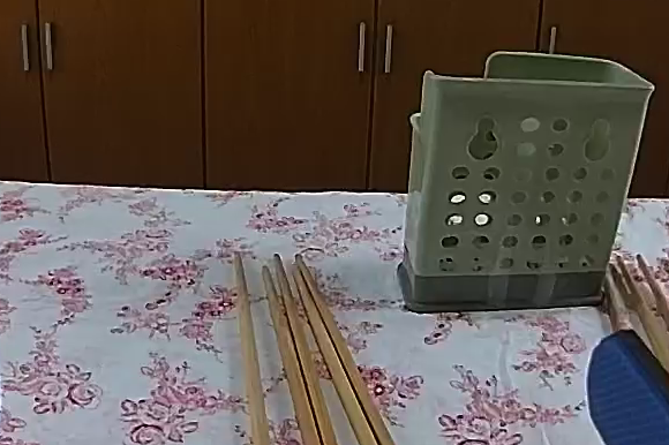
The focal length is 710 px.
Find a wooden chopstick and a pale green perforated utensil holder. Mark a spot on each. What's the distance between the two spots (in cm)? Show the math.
Wooden chopstick: pixel (383, 434), depth ~ 29.2 cm
Pale green perforated utensil holder: pixel (524, 152), depth ~ 36.2 cm
Offset across the image ~ 14.7 cm
Depth offset = 36.2 - 29.2 = 7.0 cm
Total distance = sqrt(offset across the image**2 + depth offset**2) = sqrt(14.7**2 + 7.0**2) = 16.3 cm
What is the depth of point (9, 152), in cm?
156.8
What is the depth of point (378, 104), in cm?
153.9
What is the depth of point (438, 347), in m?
0.359
